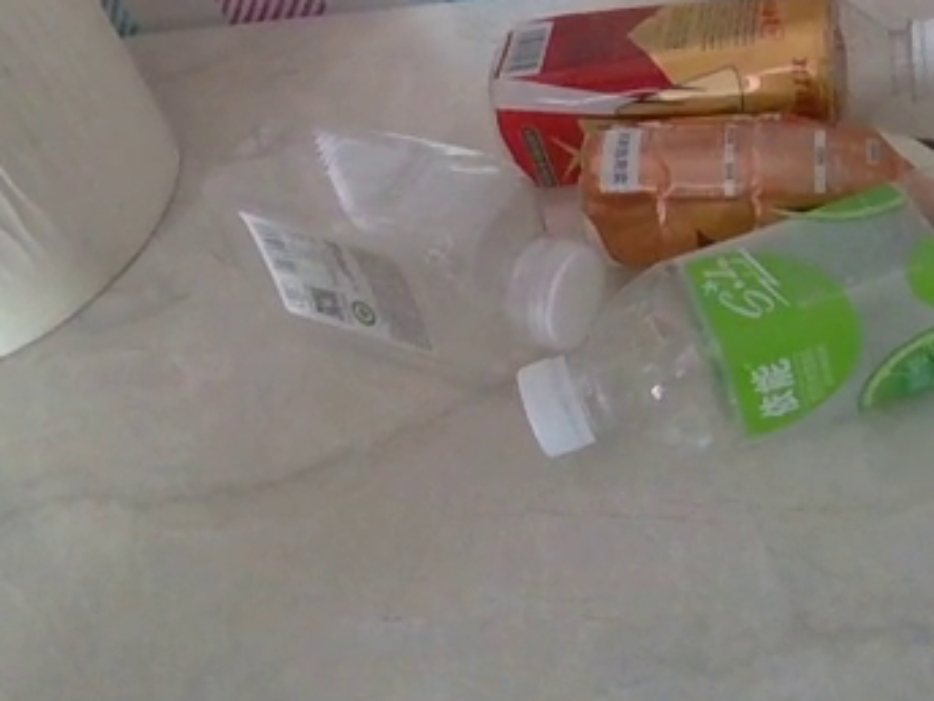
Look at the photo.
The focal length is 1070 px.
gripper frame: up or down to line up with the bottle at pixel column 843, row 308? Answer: Down.
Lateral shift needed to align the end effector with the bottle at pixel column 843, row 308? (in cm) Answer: 13.1 cm to the right.
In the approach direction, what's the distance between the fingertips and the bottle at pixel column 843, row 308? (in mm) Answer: Approx. 209 mm.
